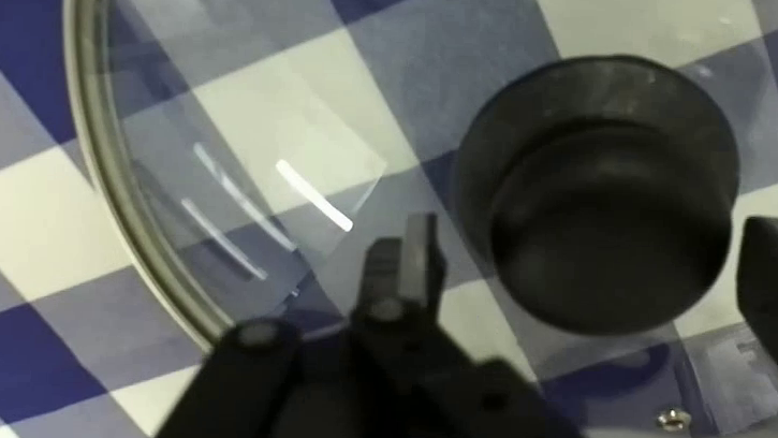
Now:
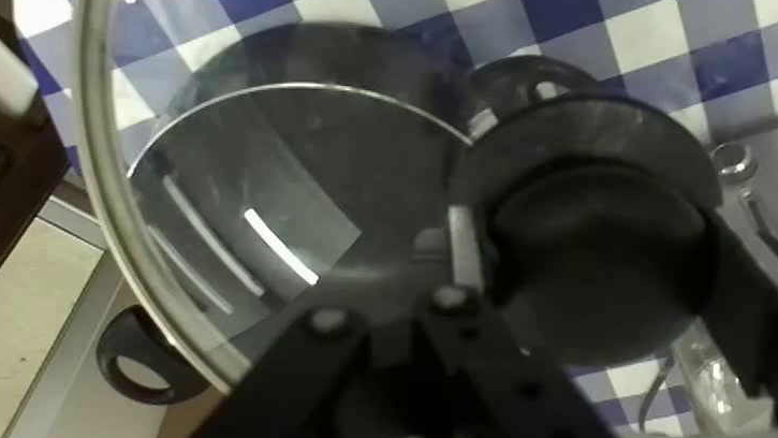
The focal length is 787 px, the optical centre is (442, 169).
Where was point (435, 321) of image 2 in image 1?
on the gripper
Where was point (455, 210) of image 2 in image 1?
moved
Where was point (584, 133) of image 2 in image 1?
moved
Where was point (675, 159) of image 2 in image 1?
moved
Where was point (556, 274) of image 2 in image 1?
moved
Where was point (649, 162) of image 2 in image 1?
moved
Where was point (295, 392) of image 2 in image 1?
on the gripper
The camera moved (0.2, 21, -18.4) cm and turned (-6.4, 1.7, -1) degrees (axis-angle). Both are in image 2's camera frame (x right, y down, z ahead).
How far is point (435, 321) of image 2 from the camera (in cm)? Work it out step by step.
Match in image 1: it moves with the camera, so can't triangulate
Estimated depth ≈ 12.2 cm
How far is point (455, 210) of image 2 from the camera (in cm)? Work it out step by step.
Match in image 1: it moved, so can't triangulate
Estimated depth ≈ 16.6 cm
